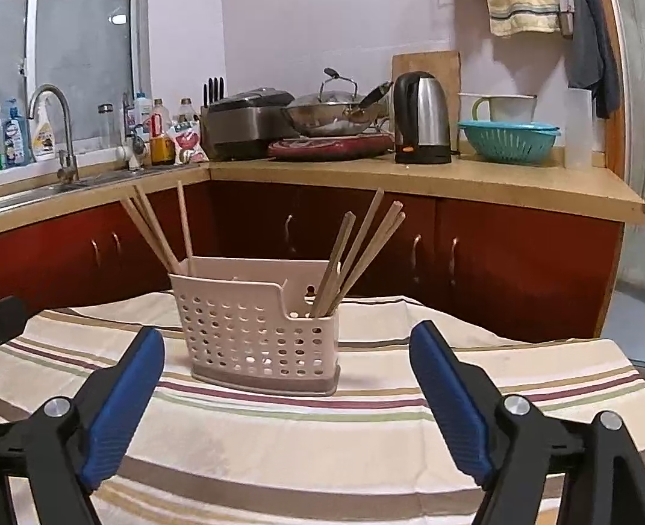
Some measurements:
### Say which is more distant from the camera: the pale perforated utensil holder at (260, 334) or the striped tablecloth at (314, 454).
The pale perforated utensil holder

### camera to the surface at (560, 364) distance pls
411mm

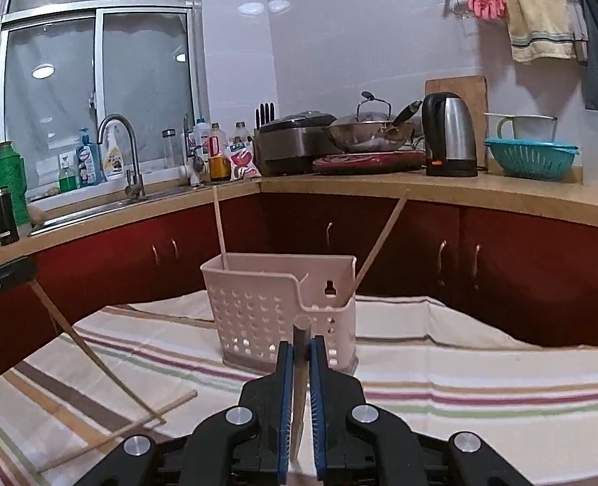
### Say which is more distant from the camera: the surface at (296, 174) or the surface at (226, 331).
The surface at (296, 174)

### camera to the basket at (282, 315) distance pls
364mm

